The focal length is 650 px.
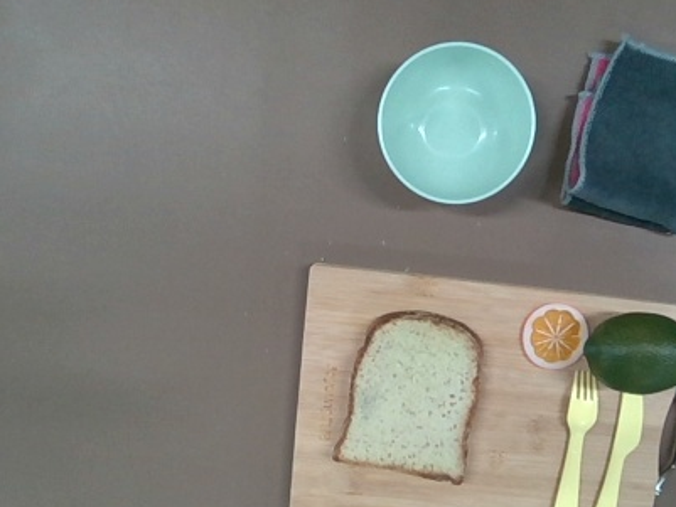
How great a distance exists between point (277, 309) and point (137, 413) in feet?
0.531

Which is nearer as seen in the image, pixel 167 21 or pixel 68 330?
pixel 167 21

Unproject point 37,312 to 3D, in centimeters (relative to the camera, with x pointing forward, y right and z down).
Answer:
(60.1, -26.3, 5.3)

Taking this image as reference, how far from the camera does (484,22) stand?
53.6 cm

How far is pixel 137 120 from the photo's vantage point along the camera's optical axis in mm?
574

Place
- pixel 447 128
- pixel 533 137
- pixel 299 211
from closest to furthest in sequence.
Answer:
pixel 533 137 → pixel 447 128 → pixel 299 211

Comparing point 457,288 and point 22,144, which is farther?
point 22,144

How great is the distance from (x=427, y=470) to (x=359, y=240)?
8.39 inches

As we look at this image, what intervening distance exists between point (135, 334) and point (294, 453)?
176 mm

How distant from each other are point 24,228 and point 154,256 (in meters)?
0.114

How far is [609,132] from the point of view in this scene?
51.5cm

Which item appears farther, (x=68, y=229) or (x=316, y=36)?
(x=68, y=229)

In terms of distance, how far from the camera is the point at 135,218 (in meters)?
0.583

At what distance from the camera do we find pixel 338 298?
1.832ft

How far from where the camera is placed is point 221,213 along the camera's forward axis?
22.62 inches

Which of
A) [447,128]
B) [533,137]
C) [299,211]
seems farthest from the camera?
[299,211]

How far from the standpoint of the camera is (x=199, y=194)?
1.887 feet

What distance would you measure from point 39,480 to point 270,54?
0.439m

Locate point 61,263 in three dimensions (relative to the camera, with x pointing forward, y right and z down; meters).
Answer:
(0.594, -0.239, 0.010)

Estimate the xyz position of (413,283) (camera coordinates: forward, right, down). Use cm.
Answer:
(55.0, 6.5, 2.6)

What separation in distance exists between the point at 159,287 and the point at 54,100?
0.580 ft

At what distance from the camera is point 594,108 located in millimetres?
515

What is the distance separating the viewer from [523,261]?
1.810 feet
